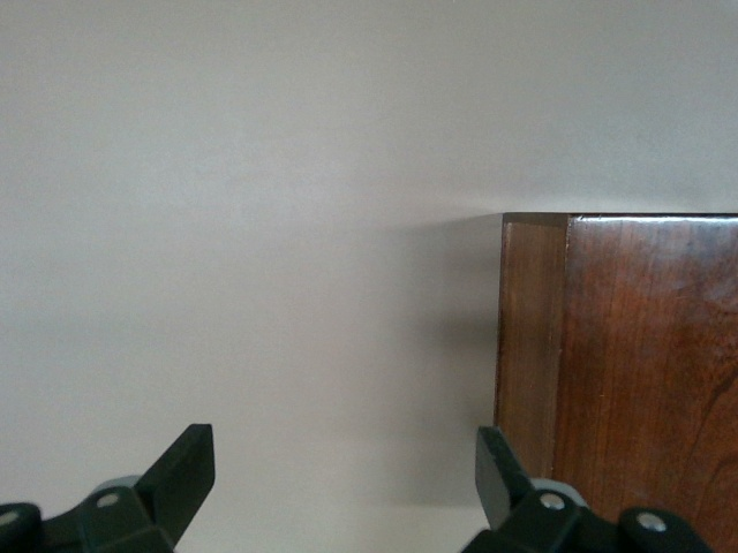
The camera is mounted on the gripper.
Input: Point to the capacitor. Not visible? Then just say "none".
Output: none
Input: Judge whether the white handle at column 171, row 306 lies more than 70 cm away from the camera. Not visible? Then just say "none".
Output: none
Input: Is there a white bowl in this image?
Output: no
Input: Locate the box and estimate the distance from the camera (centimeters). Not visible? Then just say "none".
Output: column 622, row 368, 37.2 cm
